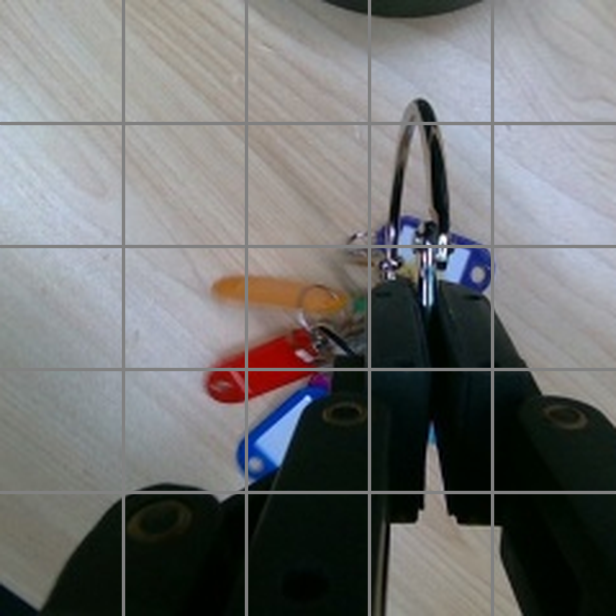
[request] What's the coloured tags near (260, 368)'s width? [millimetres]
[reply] about 17 mm
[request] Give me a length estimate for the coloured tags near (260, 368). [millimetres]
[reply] about 42 mm
